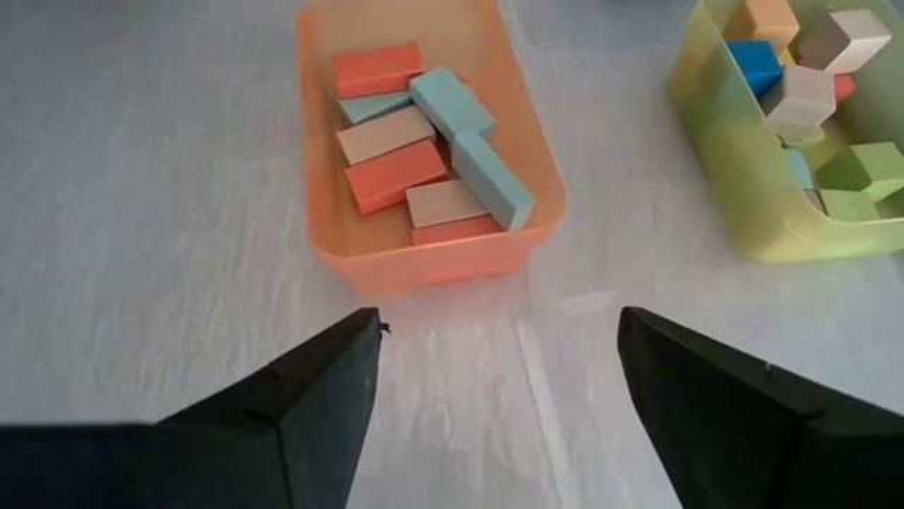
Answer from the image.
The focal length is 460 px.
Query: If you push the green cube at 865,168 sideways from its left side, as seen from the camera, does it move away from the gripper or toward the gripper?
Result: away from the gripper
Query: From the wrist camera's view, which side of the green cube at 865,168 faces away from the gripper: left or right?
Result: right
